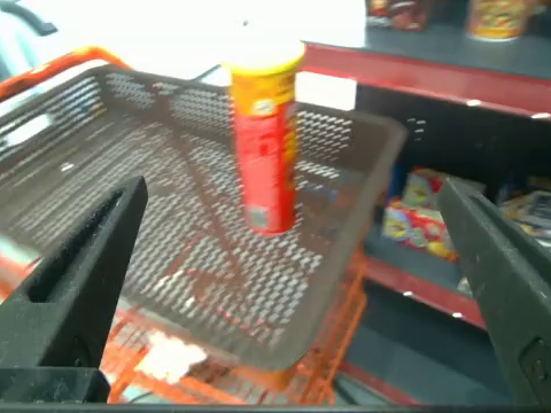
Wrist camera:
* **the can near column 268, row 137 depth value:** 33.2 cm
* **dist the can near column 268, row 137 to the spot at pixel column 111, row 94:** 41.3 cm
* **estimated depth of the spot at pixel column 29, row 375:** 6.2 cm
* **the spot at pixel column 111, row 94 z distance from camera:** 62.1 cm
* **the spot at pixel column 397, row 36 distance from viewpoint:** 54.7 cm
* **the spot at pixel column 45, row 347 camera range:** 6.7 cm
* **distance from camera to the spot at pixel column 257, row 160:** 35.4 cm
